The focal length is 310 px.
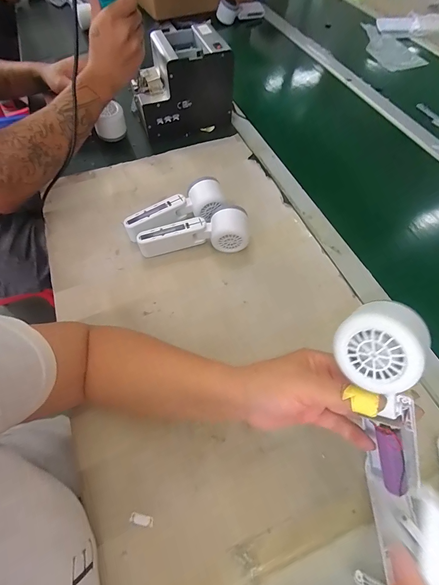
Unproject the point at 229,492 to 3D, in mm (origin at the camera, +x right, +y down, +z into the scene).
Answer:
(10, 204, 336)

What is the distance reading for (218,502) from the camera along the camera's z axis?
33.2cm

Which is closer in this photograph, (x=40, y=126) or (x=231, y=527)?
(x=231, y=527)

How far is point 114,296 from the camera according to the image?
1.454ft

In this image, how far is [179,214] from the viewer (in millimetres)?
488

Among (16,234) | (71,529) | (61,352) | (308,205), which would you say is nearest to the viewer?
(71,529)

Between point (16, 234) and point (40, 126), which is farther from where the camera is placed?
point (16, 234)

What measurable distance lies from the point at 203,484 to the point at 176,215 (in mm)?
357

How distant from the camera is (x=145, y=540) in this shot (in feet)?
1.035

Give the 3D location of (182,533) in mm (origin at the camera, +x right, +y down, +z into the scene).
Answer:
(-37, 232, 319)

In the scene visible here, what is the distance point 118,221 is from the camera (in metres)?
0.506

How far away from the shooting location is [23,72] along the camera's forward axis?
579mm

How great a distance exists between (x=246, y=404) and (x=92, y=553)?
156mm

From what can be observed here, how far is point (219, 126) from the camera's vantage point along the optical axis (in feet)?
2.059

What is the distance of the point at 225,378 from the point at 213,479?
138mm

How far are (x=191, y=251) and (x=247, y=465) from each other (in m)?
0.292

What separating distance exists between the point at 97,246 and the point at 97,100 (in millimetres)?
241

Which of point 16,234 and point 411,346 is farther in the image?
point 16,234

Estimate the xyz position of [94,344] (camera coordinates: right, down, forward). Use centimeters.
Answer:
(-13.1, 5.3, 32.4)

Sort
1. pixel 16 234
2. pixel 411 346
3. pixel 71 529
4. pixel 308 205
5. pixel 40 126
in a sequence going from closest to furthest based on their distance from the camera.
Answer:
pixel 411 346
pixel 71 529
pixel 40 126
pixel 308 205
pixel 16 234

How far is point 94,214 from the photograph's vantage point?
0.512 metres

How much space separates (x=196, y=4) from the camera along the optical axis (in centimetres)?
107.1

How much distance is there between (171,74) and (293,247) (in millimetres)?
370
